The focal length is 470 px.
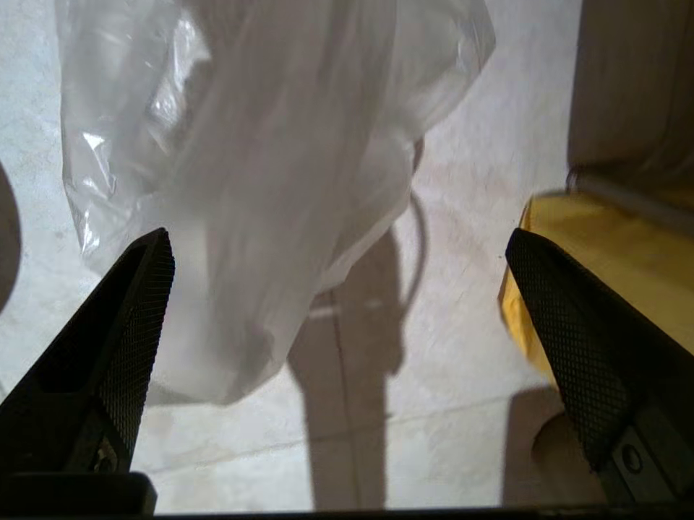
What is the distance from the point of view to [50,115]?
31.5cm

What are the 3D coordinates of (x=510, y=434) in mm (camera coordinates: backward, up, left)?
(-547, -200, -185)

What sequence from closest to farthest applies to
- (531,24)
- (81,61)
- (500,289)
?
1. (81,61)
2. (531,24)
3. (500,289)

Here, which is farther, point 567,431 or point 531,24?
point 567,431

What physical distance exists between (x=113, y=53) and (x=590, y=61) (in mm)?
366

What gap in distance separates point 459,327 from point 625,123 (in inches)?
9.15

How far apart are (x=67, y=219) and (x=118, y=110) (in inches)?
4.16

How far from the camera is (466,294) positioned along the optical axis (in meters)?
0.456

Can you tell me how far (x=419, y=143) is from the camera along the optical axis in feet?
1.264

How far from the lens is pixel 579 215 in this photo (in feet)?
1.294

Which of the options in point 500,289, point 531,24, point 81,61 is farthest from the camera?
point 500,289

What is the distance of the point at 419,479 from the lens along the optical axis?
0.546 metres

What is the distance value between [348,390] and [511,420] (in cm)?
20.2

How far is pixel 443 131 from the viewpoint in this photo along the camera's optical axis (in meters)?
0.386

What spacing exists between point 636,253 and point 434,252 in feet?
0.502

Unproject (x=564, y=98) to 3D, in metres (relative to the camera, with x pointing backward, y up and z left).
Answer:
(-0.401, 0.134, -0.179)

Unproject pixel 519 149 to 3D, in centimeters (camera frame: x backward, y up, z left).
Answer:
(-40.9, 9.4, -14.5)

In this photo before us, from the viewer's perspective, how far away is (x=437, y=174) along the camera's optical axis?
0.400m

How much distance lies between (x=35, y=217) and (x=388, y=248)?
11.31 inches

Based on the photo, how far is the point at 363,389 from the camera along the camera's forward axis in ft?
1.560

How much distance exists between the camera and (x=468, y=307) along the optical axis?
0.463 meters

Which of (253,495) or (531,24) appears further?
(253,495)

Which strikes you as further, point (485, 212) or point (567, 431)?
point (567, 431)
